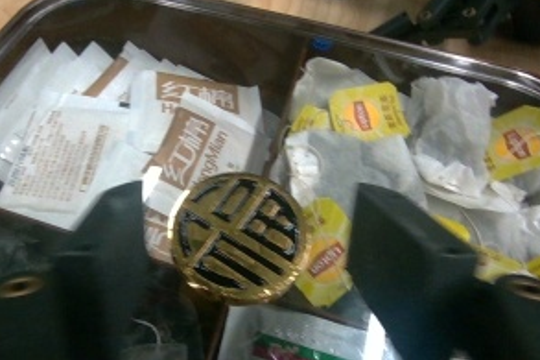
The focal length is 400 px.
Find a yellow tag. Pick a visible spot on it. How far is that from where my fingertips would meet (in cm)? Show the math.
Where the fingertips would meet: pixel (246, 226), depth ≈ 11.4 cm
Yellow tag: pixel (367, 117), depth ≈ 17.7 cm
Forward = object depth - fingertip depth = 17.7 - 11.4 = 6.3 cm
Right of the fingertips ≈ 5.9 cm
Down from the fingertips ≈ -4.4 cm
Total distance = √(forward² + right² + down²) = √(6.3² + 5.9² + (-4.4)²) = 9.7 cm
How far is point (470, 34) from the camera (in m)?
0.204
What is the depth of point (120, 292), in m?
0.081
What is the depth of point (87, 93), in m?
0.198
